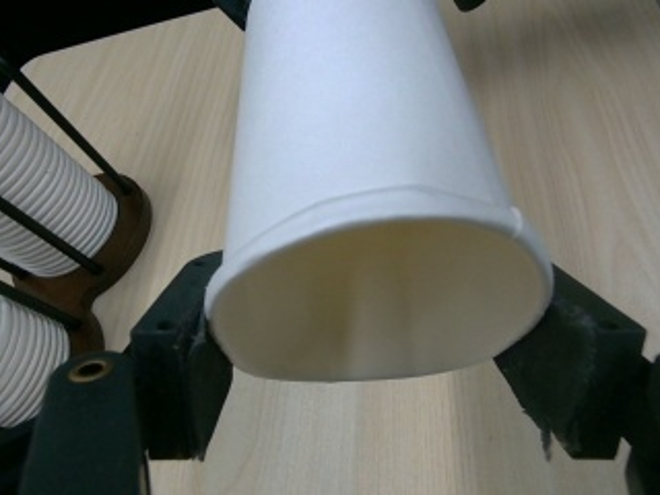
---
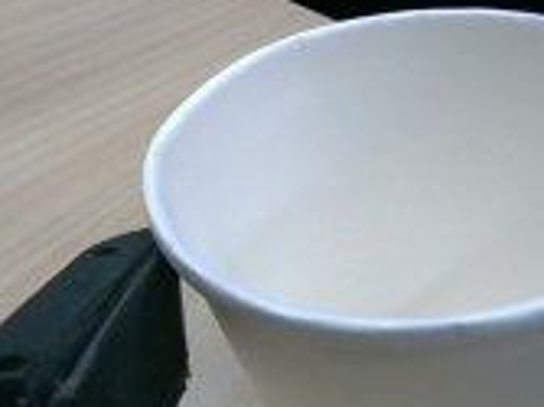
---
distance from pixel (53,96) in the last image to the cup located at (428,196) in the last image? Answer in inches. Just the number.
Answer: 8.2
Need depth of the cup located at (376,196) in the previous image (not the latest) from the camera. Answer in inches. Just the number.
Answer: 2.3
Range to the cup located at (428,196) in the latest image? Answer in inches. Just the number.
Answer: 4.9
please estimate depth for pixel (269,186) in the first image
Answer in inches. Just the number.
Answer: 2.6
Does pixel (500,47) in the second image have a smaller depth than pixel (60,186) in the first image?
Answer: yes
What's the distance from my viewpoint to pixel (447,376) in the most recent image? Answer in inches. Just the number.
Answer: 2.8
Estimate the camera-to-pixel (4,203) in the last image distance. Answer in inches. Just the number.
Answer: 9.5
